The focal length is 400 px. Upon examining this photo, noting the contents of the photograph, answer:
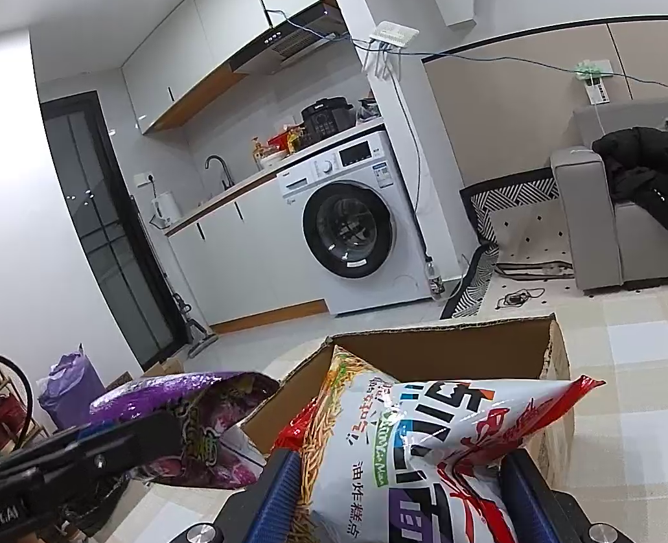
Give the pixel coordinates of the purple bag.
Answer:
(194,421)

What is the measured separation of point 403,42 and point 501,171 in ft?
3.259

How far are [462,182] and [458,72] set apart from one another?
70.4cm

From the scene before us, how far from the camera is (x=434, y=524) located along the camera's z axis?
7.8 centimetres

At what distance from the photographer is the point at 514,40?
187.6 cm

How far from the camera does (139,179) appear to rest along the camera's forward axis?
2.852 meters

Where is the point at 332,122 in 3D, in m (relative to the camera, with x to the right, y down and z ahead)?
(-0.038, -0.896, 2.276)

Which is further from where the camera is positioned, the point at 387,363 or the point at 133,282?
the point at 133,282

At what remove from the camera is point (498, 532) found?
73 mm

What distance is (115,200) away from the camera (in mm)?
2710

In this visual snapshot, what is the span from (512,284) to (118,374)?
2.105 meters

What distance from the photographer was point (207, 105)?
2.980 meters

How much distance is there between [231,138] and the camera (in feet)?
9.748

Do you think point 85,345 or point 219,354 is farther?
point 219,354

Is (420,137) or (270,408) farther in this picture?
(420,137)

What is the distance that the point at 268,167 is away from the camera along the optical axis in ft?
7.698

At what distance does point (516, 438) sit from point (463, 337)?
21.1 cm

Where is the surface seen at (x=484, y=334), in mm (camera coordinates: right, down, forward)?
(113, 45, 281)
